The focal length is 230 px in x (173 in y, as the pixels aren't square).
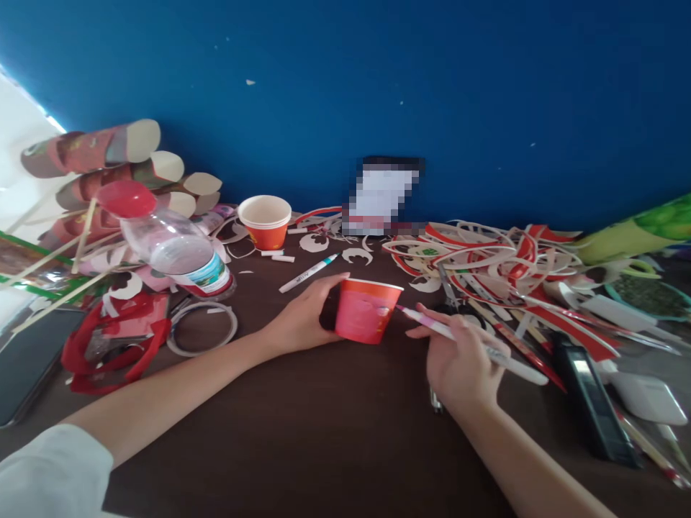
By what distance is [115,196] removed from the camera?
11.5cm

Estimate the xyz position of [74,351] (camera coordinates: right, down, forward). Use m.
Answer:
(-0.308, 0.144, 0.197)

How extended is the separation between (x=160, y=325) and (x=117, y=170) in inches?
11.25

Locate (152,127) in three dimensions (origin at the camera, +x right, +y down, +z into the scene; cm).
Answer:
(-22.5, -20.8, 22.3)

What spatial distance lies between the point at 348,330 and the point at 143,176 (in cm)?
34.0

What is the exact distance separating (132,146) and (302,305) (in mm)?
301

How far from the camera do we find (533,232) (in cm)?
40.8

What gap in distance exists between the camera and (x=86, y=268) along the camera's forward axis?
0.242 m

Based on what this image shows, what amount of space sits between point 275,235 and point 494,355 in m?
0.300

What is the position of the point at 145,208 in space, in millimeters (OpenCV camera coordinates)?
(-137, -47, 130)

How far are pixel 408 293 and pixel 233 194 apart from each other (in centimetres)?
35.2

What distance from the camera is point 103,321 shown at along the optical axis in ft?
0.758

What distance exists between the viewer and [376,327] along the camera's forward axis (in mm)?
265

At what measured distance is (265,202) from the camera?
312 millimetres

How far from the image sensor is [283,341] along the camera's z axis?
0.797 feet

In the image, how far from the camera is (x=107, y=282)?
0.267 meters

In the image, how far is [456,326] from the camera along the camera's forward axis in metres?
0.244
